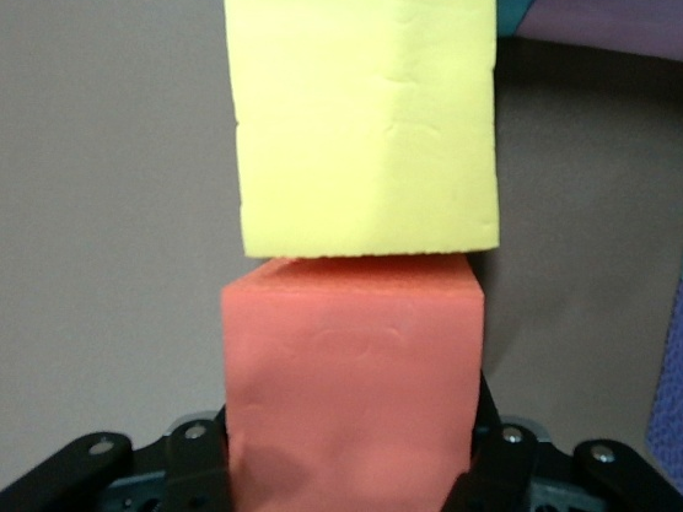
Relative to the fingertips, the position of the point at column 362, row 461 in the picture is lower.
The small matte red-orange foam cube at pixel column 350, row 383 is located 6.3 cm from the end effector's fingertips.
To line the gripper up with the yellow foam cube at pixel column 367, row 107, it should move 0.4 cm to the right and 9.2 cm up.
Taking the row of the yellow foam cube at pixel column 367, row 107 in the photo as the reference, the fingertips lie below it.
